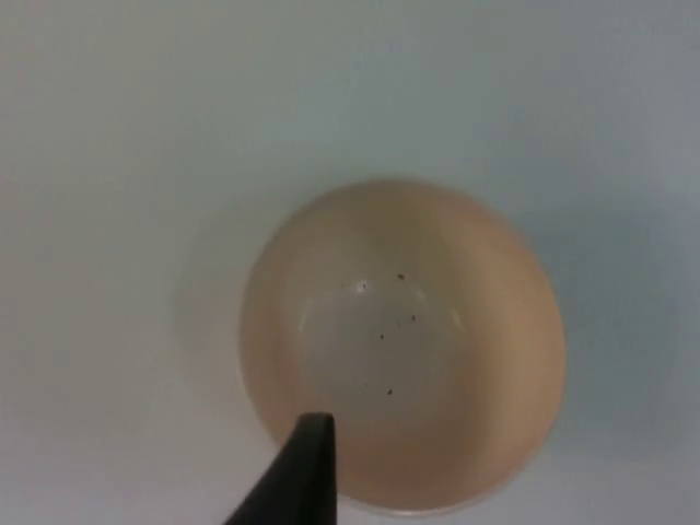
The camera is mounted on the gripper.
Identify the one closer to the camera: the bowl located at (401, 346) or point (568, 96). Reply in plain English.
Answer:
Depth-wise, of the bowl located at (401, 346) and point (568, 96), the nearer is the bowl located at (401, 346).
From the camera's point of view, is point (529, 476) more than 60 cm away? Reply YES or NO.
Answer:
NO
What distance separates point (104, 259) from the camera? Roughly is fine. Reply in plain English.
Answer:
From the viewpoint of this photo, point (104, 259) is 33 cm away.
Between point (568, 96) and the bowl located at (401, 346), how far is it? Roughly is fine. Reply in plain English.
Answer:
The estimated distance from point (568, 96) to the bowl located at (401, 346) is 20 cm.
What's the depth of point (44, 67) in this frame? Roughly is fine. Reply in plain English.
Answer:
The range from the camera to point (44, 67) is 35 cm.
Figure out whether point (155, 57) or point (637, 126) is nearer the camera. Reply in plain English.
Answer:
Point (637, 126) and point (155, 57) differ in depth, and the closer of them is point (155, 57).
